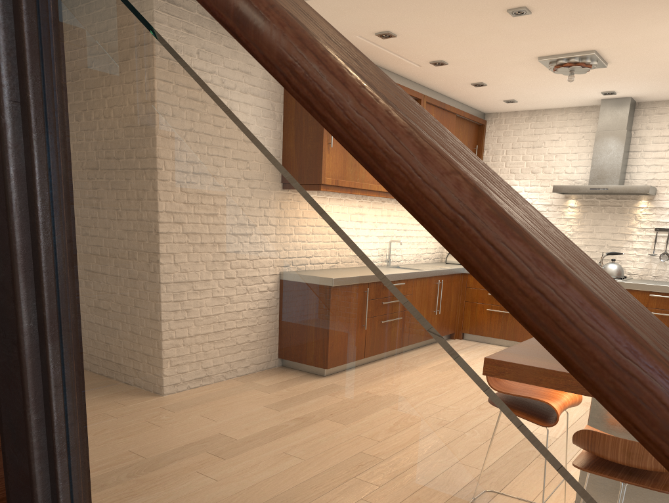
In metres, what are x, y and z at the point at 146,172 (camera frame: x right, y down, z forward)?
(-0.19, -0.08, 0.60)

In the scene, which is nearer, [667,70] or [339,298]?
[339,298]

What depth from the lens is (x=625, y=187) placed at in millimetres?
6279

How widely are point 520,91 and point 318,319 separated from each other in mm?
6481

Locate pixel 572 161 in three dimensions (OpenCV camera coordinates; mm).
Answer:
(2808, -1033, 7056)

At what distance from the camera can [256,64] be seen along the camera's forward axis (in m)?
5.03

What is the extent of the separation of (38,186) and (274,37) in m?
0.42

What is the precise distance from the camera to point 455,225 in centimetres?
35

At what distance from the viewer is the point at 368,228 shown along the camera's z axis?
6531mm

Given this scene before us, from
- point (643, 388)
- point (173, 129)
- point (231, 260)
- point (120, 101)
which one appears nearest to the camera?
point (643, 388)

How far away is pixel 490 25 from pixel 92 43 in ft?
14.0

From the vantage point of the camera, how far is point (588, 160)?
695 cm

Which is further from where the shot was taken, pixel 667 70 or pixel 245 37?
pixel 667 70

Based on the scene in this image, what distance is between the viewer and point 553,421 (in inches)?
96.9

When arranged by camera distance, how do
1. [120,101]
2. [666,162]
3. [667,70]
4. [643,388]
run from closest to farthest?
1. [643,388]
2. [120,101]
3. [667,70]
4. [666,162]

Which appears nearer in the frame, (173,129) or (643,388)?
(643,388)

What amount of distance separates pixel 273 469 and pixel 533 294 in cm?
31

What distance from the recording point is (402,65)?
5.63 m

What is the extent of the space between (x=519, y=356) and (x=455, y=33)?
3.15m

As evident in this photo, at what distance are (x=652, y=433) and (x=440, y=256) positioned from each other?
308 inches

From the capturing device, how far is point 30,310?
0.72 meters

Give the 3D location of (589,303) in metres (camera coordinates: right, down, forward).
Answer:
(0.14, 0.03, 0.31)

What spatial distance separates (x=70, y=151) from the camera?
0.68 metres
